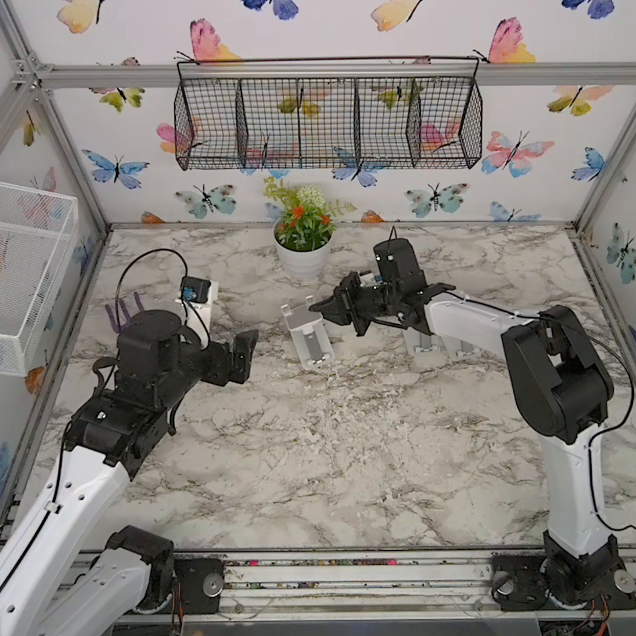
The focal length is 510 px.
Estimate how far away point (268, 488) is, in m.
0.850
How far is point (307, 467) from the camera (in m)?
0.872
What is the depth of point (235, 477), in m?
0.863
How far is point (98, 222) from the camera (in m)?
1.232
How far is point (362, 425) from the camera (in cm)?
91.8
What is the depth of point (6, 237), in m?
0.928
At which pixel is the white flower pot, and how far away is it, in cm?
(298, 266), 108.2 cm
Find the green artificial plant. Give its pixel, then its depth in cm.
(307, 224), 98.3 cm
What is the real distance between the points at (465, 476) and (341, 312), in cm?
35.0
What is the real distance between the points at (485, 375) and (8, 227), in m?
0.886
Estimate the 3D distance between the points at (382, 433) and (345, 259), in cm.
41.8
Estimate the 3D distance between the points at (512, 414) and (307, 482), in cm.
39.5
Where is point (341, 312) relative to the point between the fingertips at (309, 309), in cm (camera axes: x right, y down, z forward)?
5.6, 0.0, -6.1
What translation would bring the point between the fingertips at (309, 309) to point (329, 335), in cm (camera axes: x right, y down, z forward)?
4.0, 6.0, 10.3
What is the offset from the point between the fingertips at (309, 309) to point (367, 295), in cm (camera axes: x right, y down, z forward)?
10.0, -2.9, -7.5
